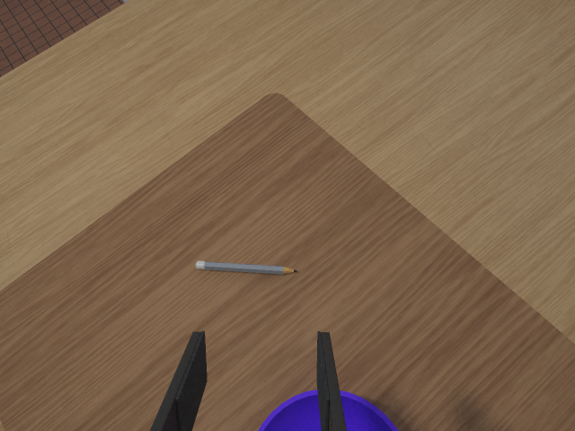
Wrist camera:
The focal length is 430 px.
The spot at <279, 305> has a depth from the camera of 34.0 centimetres.
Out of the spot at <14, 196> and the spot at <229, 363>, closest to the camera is the spot at <229, 363>.
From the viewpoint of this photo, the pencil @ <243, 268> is 35.1 centimetres away.
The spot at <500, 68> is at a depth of 41.0 centimetres.
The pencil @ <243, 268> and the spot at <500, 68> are 30.5 centimetres apart.
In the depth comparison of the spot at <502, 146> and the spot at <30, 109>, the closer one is the spot at <502, 146>.
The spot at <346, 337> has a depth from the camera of 32.2 centimetres.
